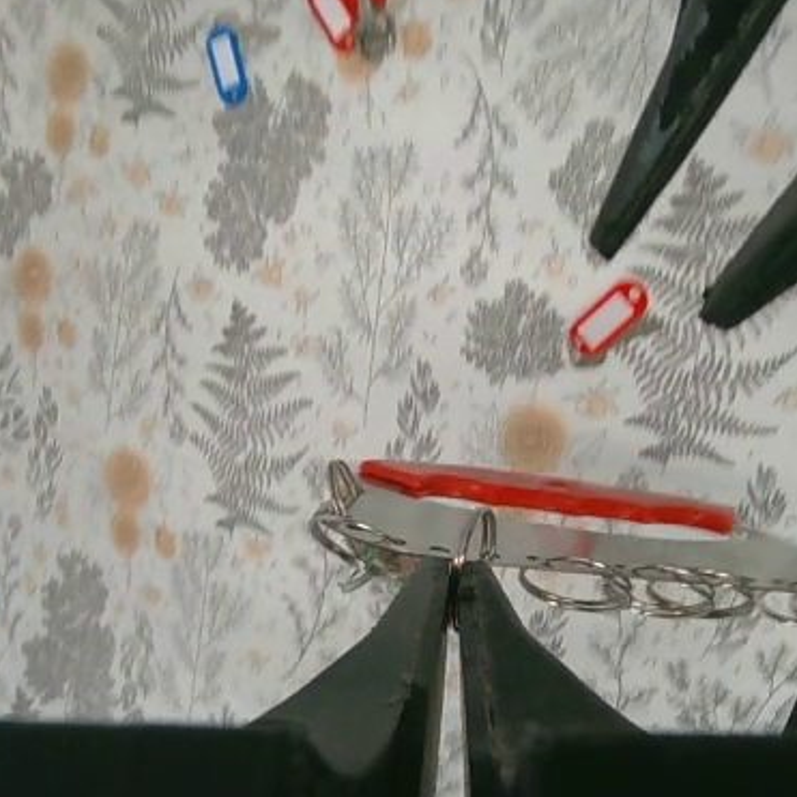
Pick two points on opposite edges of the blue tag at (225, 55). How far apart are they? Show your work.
True size ≈ 5.1 cm
Edges: (218, 24), (236, 104)
Size in the image = √((236 - 218)² + (104 - 24)²) = 82 px
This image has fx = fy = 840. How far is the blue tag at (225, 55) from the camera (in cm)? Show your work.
Distance = focal length · true size / size in the image = 840 · 5.1 / 82 = 52.2 cm
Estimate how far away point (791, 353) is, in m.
0.416
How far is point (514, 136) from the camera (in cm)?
45.9
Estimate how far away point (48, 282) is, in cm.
61.7
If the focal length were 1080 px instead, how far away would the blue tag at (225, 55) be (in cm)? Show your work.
Distance = focal length · true size / size in the image = 1080 · 5.1 / 82 = 67.2 cm
